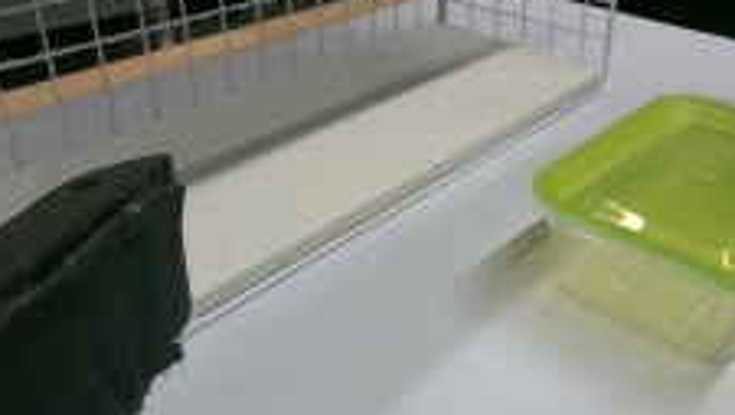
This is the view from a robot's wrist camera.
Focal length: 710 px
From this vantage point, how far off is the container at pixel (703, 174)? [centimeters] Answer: 33.7 cm
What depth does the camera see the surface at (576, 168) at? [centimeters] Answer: 31.3 cm
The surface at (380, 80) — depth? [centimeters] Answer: 47.9 cm
